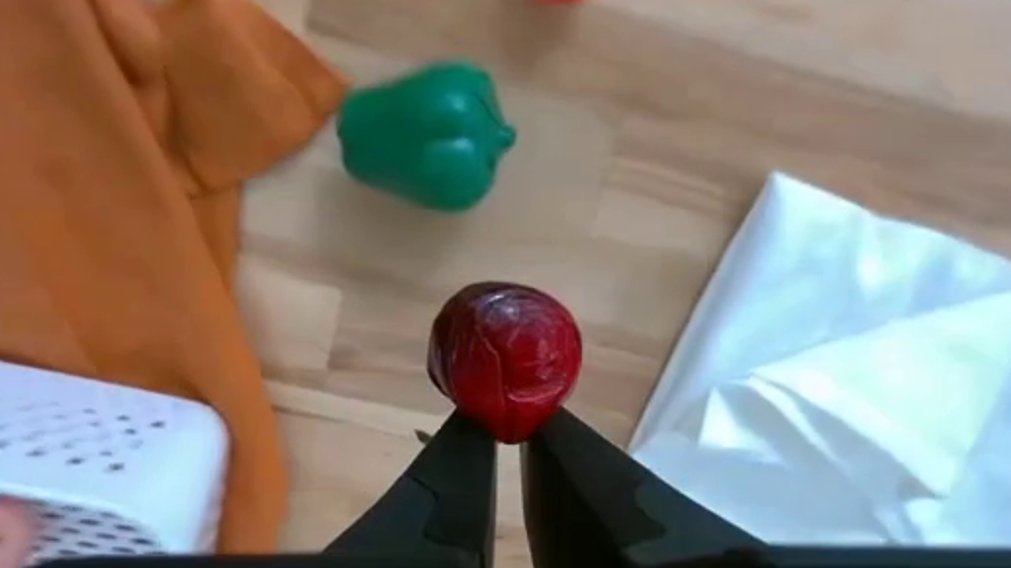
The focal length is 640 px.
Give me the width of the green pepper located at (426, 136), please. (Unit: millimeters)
54 mm.
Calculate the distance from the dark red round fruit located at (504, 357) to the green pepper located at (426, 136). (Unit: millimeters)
120 mm.
